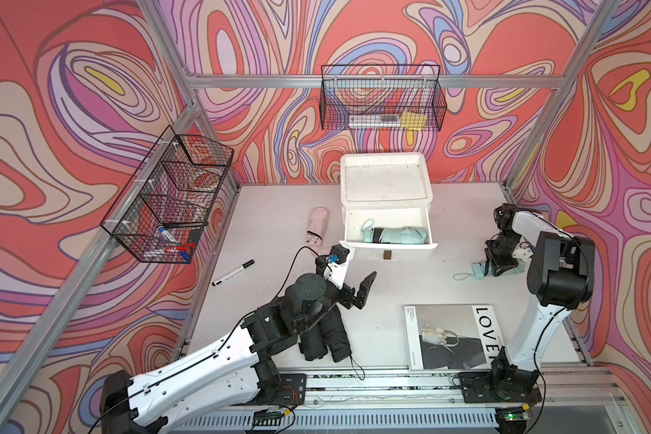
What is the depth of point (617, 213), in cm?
74.2
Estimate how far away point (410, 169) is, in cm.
93.8
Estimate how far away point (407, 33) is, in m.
0.83
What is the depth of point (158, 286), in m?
0.81
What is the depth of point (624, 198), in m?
0.72
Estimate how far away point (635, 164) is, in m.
0.69
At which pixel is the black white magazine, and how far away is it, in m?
(438, 337), 0.797 m
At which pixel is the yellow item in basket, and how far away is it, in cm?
(411, 119), 92.4 cm
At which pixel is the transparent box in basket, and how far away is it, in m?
(358, 121), 0.834 m
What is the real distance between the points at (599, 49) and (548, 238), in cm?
63.9
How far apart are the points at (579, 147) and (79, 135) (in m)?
1.26
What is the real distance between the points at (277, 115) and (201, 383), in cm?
84.1
